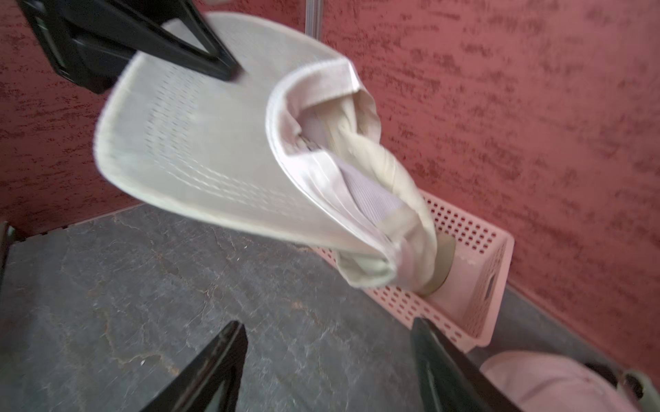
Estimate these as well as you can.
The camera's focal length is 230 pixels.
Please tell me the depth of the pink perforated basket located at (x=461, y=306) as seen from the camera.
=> Its depth is about 40.8 cm.
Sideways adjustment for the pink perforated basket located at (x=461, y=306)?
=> Should be 23.8 cm right.
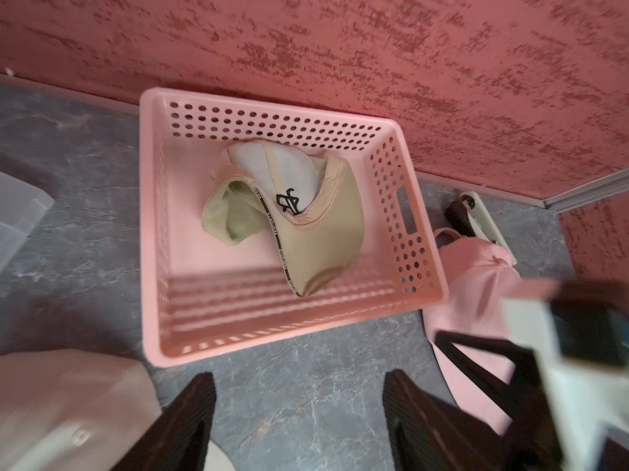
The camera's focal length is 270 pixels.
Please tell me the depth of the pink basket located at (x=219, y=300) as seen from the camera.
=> Its depth is about 31.2 cm.
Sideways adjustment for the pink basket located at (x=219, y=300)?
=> Should be 9.3 cm left.
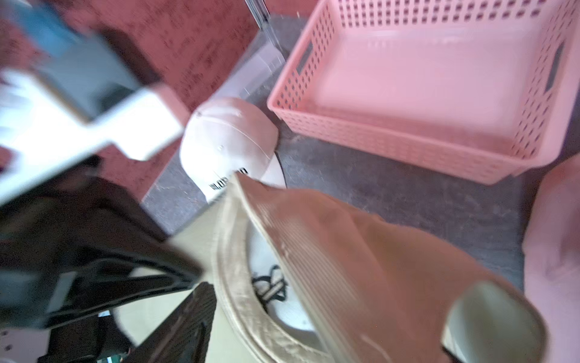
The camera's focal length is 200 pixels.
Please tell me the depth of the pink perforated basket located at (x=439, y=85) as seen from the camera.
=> Its depth is about 31.8 cm.
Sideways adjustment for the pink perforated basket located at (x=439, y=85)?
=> Should be 23.8 cm right.
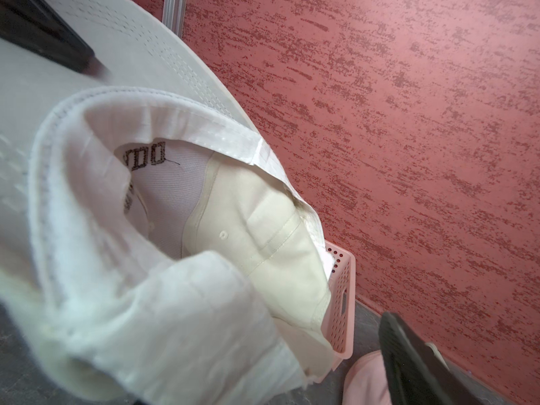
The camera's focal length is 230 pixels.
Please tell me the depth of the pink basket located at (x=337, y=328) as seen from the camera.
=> Its depth is about 39.3 cm.
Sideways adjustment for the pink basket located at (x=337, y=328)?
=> Should be 5.8 cm right.
